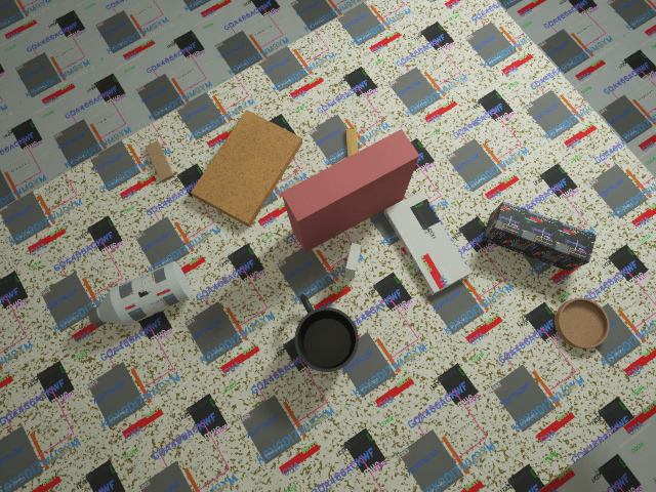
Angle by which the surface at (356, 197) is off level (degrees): 90
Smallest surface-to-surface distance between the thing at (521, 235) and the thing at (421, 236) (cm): 5.0
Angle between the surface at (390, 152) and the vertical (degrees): 90
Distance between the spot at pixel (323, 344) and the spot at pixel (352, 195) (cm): 24.9
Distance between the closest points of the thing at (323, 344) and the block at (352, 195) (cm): 7.6
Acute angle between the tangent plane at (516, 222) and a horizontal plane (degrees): 0
